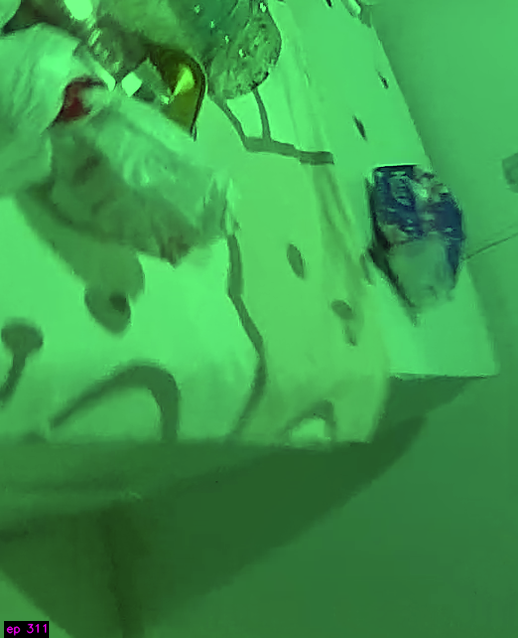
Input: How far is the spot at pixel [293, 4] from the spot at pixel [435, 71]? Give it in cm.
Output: 44.8cm
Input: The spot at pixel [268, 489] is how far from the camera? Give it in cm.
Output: 117.8cm
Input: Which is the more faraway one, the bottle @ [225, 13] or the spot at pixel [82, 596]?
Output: The spot at pixel [82, 596]
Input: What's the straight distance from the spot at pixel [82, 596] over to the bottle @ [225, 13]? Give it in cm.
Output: 110.5cm
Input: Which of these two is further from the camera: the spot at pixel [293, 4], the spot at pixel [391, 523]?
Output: The spot at pixel [391, 523]
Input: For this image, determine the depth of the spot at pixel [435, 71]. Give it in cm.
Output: 111.0cm
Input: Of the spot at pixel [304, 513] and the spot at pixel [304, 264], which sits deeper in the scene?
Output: The spot at pixel [304, 513]
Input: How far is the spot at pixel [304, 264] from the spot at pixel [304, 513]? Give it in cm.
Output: 75.1cm
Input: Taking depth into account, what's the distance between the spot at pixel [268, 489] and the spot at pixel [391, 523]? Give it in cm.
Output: 21.1cm
